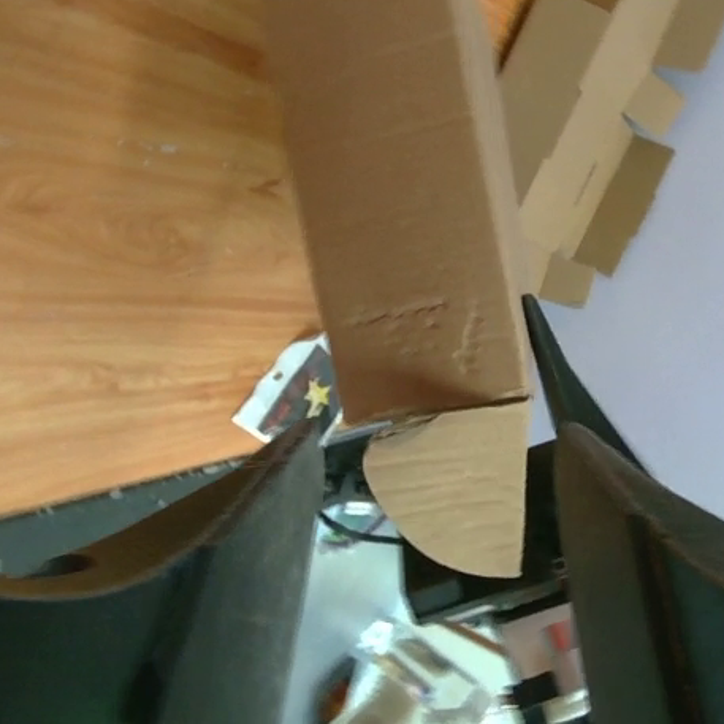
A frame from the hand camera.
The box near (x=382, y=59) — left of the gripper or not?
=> yes
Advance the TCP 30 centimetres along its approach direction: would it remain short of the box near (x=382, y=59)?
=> no
